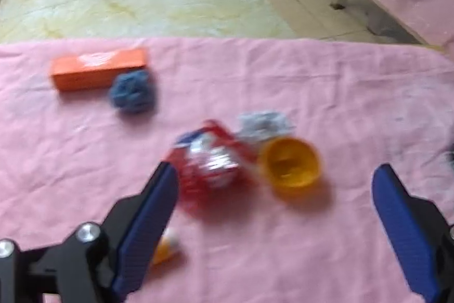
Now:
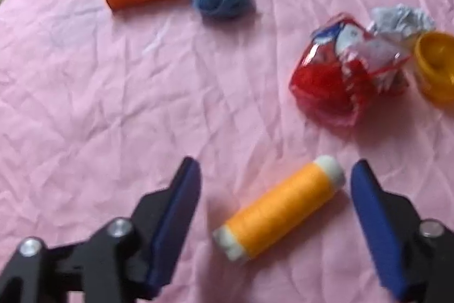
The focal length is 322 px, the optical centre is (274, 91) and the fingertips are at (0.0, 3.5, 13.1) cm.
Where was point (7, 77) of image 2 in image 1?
out of view
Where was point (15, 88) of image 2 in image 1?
out of view
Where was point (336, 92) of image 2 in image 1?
[184, 185]
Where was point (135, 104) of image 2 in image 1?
[63, 172]
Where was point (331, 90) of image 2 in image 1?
[181, 182]
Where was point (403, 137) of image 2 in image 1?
[242, 221]
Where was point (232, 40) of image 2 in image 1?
[133, 131]
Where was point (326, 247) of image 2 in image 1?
[161, 290]
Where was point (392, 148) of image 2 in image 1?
[230, 228]
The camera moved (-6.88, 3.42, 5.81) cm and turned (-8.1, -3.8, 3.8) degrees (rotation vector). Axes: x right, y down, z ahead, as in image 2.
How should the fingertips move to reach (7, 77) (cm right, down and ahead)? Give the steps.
Match in image 1: out of view, so can't triangulate
Depth by eye ~ 16.0 cm
Right of the camera ~ -18.0 cm
Down from the camera ~ -0.9 cm
Offset = (right, down, depth) - fingertips = (-18.0, -0.9, 16.0) - (0.0, 3.5, 13.1) = (-18.0, -4.4, 2.9) cm
If I closed now, would that point be between the fingertips? no
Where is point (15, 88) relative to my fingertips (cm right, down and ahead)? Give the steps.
Match in image 1: out of view, so can't triangulate
Depth by eye ~ 15.6 cm
Right of the camera ~ -16.6 cm
Down from the camera ~ -0.2 cm
Offset = (right, down, depth) - fingertips = (-16.6, -0.2, 15.6) - (0.0, 3.5, 13.1) = (-16.6, -3.7, 2.5) cm
If I closed now, would that point be between the fingertips? no
